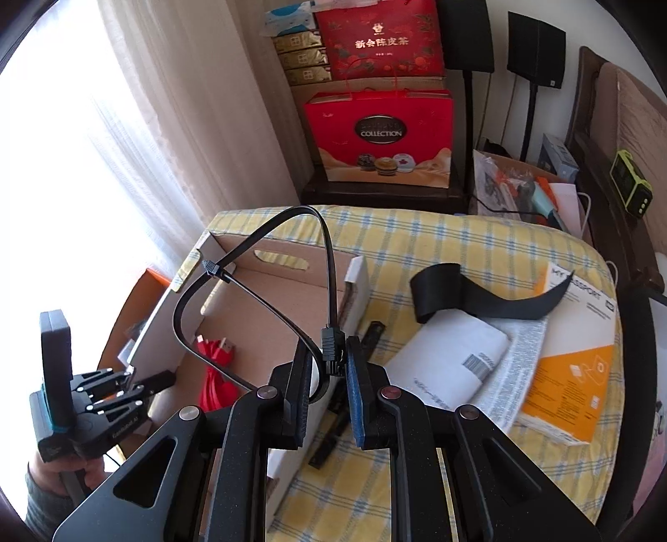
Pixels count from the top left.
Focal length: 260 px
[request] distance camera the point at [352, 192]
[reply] 24.6 inches.
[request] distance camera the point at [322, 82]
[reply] 20.0 inches.
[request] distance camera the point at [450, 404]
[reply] 5.8 inches.
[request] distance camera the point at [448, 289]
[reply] 7.6 inches.
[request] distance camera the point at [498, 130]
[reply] 26.3 inches.
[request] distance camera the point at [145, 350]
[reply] 8.0 inches.
